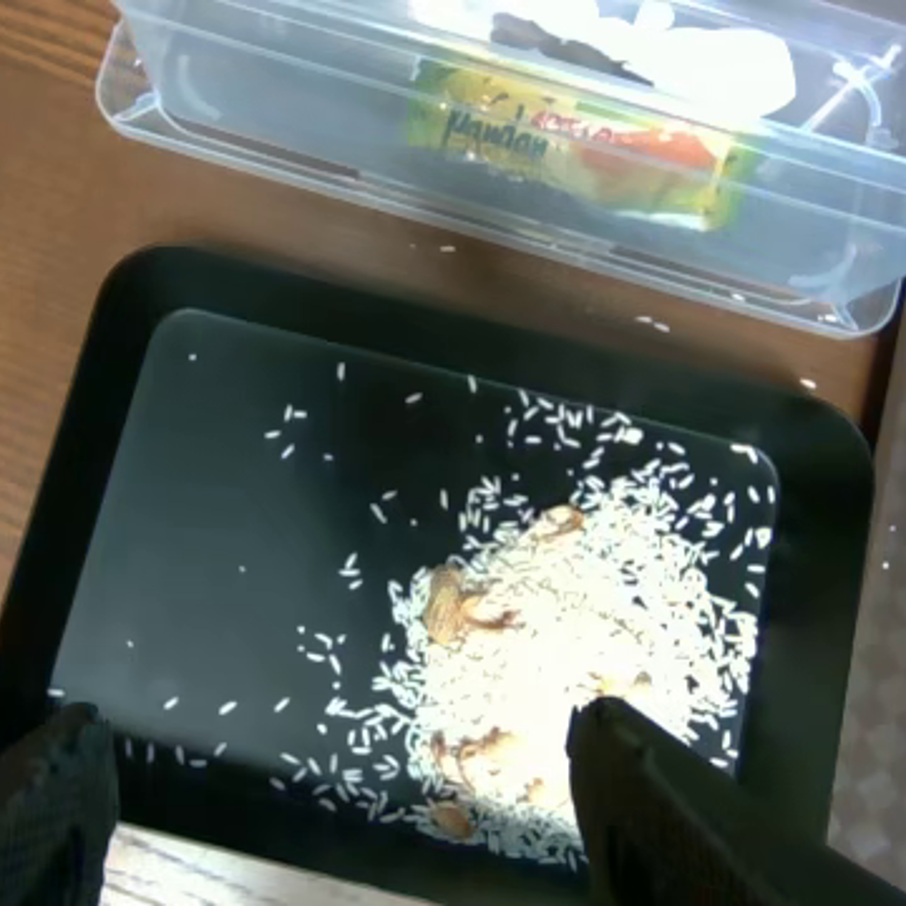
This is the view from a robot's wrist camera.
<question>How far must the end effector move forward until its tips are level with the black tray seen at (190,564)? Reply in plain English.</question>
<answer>In the pointing direction, the distance still to close between the jaws and the black tray is 18.2 centimetres.</answer>
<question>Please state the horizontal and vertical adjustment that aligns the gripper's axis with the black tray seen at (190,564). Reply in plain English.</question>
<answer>The in-plane displacement from the gripper axis to the black tray seen at (190,564) amounts to 5.2 centimetres left and 9.7 centimetres down.</answer>
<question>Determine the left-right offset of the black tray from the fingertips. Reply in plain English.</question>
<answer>Seen from the wrist camera, the black tray is offset from the fingertips by 5.2 centimetres left.</answer>
